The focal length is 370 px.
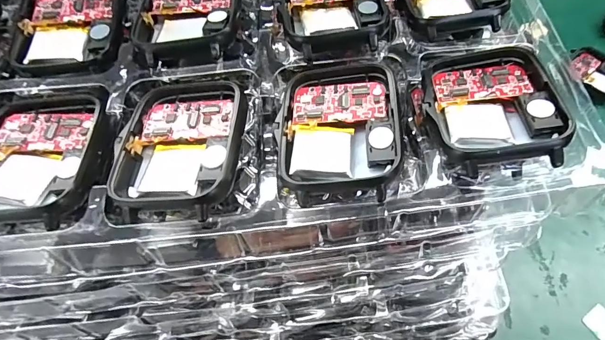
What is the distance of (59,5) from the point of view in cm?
15.4

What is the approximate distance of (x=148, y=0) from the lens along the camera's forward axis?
151 mm

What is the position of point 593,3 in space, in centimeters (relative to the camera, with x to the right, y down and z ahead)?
(25.4, -14.6, 29.5)

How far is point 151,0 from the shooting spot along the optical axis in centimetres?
15.1

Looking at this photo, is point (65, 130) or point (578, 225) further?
point (578, 225)

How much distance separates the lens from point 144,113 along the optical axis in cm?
12.9

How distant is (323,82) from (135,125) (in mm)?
63

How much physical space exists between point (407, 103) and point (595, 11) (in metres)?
0.30

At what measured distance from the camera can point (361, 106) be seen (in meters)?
0.12

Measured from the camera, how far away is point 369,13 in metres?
0.13

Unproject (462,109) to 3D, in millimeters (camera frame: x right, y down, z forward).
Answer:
(52, -20, 115)

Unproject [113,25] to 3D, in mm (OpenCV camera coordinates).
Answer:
(-71, -55, 147)

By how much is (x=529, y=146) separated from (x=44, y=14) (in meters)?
0.18

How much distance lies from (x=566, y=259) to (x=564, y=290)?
0.063ft

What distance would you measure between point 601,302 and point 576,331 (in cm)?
2.4

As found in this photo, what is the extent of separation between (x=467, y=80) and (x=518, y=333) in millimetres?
161

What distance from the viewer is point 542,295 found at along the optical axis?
20.7 cm

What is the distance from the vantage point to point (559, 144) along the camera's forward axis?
0.10 m

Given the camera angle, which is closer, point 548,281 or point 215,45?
point 215,45

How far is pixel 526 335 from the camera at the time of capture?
200 millimetres

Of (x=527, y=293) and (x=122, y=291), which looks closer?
(x=122, y=291)
